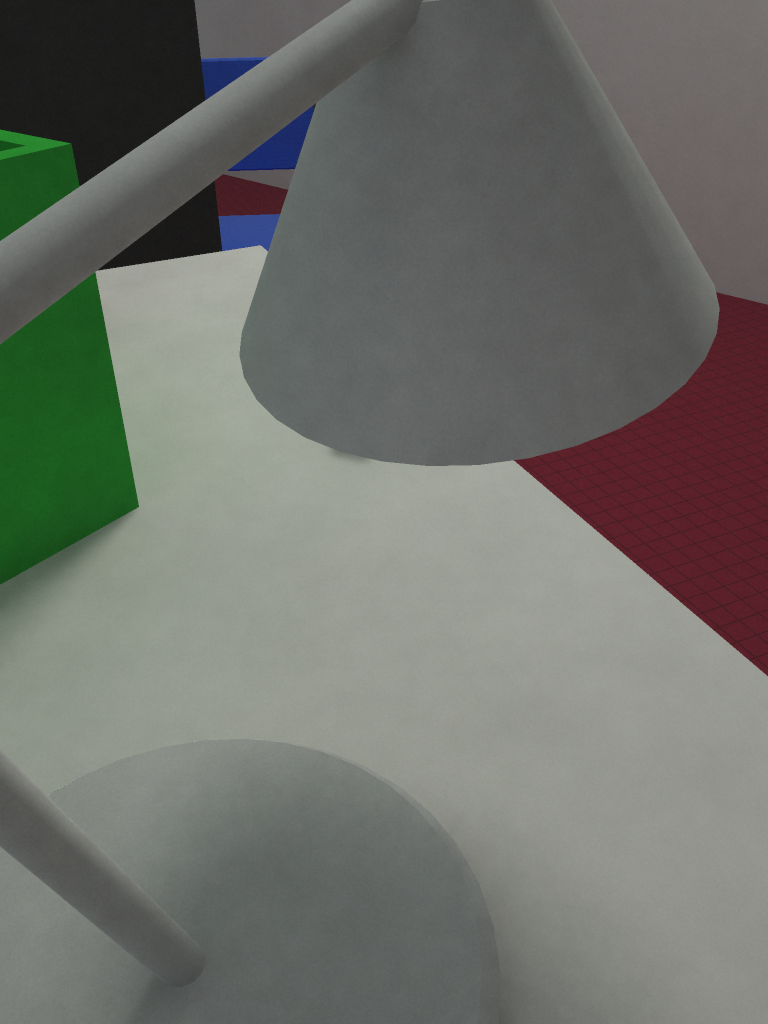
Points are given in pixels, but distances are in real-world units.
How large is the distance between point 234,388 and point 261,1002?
39.8 centimetres

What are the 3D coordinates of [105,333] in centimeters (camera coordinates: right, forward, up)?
(-12.2, 42.2, 7.8)

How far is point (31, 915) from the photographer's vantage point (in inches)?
10.39

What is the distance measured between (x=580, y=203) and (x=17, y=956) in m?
0.24

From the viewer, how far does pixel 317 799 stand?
29.6cm

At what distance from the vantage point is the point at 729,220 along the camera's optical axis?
3.21 m

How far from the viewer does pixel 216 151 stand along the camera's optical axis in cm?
16.9

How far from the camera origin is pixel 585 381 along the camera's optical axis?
9.09 inches

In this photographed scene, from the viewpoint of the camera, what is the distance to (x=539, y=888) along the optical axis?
0.29 metres

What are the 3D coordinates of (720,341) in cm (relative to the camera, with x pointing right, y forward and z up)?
(104.2, 298.5, 52.8)

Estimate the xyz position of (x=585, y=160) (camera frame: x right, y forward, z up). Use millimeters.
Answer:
(47, 224, 82)

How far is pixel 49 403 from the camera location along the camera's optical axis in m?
0.41

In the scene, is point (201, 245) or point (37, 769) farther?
point (201, 245)

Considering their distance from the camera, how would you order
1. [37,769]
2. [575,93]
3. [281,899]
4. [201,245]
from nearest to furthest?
[575,93], [281,899], [37,769], [201,245]

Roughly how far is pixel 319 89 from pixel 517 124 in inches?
1.98

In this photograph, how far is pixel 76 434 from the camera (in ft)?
1.40

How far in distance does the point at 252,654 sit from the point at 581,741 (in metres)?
0.13

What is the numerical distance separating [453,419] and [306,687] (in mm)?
165

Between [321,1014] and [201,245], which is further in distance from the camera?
[201,245]

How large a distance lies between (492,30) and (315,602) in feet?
0.82

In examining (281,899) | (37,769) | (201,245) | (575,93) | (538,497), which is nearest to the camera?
(575,93)

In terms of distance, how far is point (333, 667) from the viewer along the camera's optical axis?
1.221 feet

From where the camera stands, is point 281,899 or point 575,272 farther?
point 281,899
